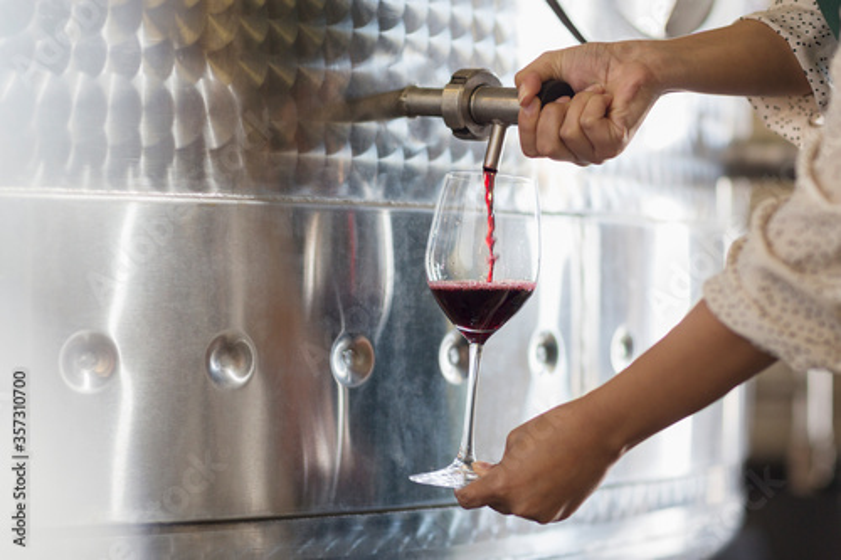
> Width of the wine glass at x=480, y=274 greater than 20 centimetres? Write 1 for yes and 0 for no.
0
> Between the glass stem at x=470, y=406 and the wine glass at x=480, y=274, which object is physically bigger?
the wine glass
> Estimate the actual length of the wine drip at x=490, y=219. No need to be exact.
approximately 8 centimetres
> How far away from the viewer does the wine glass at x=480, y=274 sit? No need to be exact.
approximately 113 centimetres
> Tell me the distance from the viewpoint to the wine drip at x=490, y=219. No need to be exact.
approximately 114 centimetres
